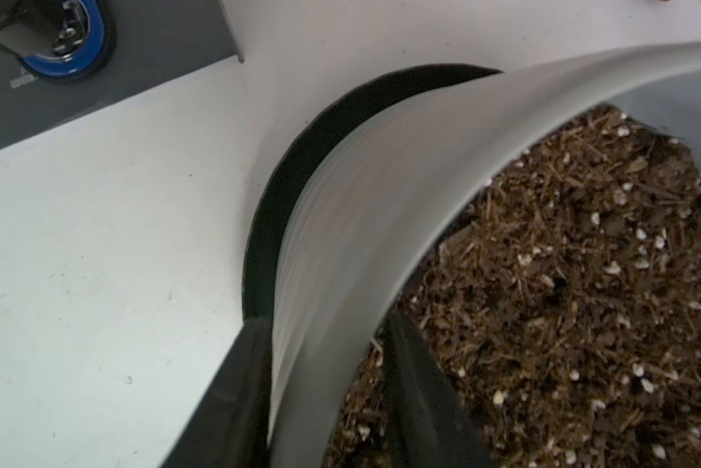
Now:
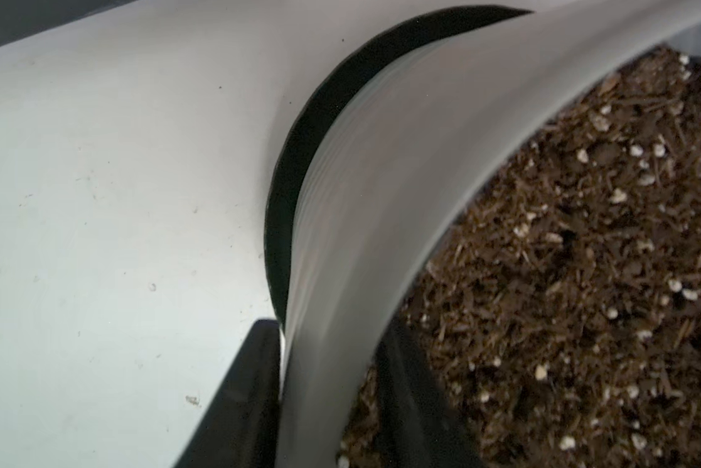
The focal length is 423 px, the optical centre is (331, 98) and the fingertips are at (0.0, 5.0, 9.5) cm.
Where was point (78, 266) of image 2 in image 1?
[52, 364]
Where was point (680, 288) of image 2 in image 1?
[641, 374]
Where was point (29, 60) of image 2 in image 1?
[2, 162]
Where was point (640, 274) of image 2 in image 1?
[611, 346]
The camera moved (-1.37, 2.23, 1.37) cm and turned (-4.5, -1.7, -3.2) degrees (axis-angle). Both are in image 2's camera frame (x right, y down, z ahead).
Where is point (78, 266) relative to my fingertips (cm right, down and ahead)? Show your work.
Match in image 1: (52, 364)
Lens distortion: small, but non-square pixels can throw off triangulation
Depth ~ 22.3 cm
Right of the camera ~ -13.3 cm
Down from the camera ~ 8.3 cm
Offset = (right, down, depth) - fingertips = (-13.3, 8.3, 22.3) - (0.0, 5.0, 9.5) = (-13.3, 3.3, 12.8) cm
Between the fingers? no
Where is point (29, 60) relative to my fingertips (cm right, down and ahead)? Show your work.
Match in image 1: (2, 162)
Lens distortion: small, but non-square pixels can throw off triangulation
Depth ~ 21.5 cm
Right of the camera = (x - centre x) * depth / focal length = (29 - 331) * 21.5 / 423 = -15.3 cm
Down from the camera = (y - centre y) * depth / focal length = (60 - 98) * 21.5 / 423 = -1.9 cm
Offset = (right, down, depth) - fingertips = (-15.3, -1.9, 21.5) - (0.0, 5.0, 9.5) = (-15.3, -6.9, 12.0) cm
Between the fingers? no
